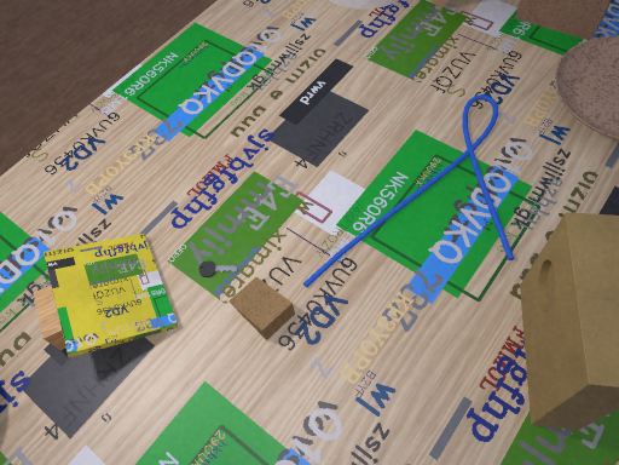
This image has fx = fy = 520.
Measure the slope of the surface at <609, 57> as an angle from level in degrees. 26 degrees
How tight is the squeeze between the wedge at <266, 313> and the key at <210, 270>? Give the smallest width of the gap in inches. 0.8 inches
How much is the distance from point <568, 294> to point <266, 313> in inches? 10.8 inches
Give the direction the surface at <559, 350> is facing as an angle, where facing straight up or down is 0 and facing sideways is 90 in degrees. 90 degrees
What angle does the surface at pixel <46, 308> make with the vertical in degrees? 90 degrees
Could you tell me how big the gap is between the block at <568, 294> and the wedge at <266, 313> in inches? 9.0 inches
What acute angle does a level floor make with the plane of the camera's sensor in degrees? 31 degrees
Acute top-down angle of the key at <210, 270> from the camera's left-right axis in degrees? 6 degrees
